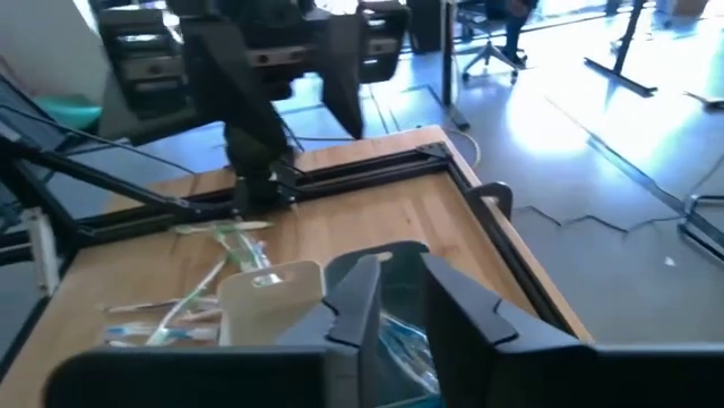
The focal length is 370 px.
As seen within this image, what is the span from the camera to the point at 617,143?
2119 mm

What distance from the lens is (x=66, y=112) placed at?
290.5 centimetres

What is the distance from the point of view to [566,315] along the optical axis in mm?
452

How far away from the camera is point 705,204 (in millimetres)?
1669

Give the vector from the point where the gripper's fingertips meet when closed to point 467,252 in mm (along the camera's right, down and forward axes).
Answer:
(143, 57, 458)

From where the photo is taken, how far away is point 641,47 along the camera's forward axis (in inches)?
118.51

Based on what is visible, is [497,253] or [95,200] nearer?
[497,253]

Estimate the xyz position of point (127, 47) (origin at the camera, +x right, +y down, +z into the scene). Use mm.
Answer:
(-127, -82, 189)

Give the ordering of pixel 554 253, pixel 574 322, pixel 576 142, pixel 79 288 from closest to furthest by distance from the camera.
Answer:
pixel 574 322, pixel 79 288, pixel 554 253, pixel 576 142

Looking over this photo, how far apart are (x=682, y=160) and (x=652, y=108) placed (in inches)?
23.62

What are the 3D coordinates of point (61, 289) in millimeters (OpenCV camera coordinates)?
(-517, 144, 606)

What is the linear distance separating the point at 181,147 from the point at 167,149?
0.343 ft

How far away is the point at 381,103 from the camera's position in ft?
9.312

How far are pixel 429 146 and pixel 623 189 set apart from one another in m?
1.566

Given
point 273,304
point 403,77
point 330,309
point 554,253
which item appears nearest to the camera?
point 330,309

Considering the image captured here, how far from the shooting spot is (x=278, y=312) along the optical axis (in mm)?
519

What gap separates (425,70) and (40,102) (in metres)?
3.223

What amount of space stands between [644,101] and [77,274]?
3080mm

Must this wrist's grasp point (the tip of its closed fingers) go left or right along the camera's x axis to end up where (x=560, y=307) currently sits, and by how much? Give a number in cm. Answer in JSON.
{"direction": "right", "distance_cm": 23.2}

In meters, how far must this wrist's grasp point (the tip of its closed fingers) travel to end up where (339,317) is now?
0.046

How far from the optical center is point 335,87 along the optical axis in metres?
0.220

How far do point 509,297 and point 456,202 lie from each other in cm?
21.1

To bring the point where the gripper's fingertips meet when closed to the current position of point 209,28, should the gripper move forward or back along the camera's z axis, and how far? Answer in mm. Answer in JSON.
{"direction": "forward", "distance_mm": 78}

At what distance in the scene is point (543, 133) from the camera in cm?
230.1

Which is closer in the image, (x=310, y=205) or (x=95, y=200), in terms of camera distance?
(x=310, y=205)

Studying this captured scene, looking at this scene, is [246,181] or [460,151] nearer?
[246,181]

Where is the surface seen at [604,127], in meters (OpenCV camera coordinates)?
(1.474, -0.476, 2.267)
